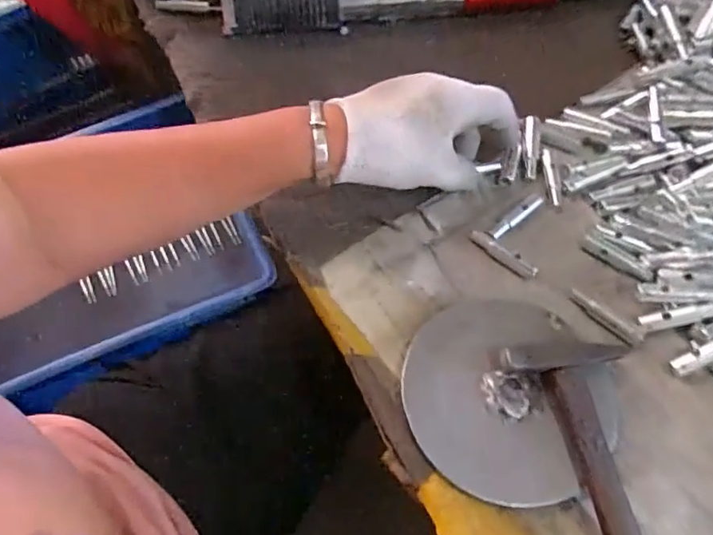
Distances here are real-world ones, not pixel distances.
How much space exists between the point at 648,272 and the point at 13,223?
408 mm

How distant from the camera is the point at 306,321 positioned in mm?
574

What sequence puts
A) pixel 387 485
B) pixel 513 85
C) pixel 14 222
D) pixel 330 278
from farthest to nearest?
1. pixel 513 85
2. pixel 387 485
3. pixel 330 278
4. pixel 14 222

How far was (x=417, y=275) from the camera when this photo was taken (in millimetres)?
406

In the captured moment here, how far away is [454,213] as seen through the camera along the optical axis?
1.399 feet

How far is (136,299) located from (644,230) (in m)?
0.599

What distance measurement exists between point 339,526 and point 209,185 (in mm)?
315

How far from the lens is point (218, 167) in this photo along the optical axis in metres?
0.358

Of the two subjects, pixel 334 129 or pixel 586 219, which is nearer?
pixel 334 129

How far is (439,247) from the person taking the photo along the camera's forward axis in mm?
417

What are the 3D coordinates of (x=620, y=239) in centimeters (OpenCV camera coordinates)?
(18.5, -1.9, 40.6)

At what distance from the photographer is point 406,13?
52.5 cm

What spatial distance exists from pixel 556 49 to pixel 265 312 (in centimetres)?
38.3

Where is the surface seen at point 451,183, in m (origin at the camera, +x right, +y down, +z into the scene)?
(0.069, -0.062, 0.420)

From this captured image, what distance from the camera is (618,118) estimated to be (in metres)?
0.456

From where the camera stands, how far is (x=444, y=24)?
540mm

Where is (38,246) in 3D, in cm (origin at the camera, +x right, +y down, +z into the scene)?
(-19.3, -1.3, 34.1)

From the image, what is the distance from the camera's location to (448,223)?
424 mm

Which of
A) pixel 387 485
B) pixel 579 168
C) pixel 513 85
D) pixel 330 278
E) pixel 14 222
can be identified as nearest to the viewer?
pixel 14 222

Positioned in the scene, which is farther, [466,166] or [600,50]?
[600,50]

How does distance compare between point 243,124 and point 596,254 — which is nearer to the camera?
point 243,124

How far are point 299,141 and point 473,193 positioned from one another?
0.145 m

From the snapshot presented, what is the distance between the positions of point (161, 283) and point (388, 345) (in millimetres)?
464
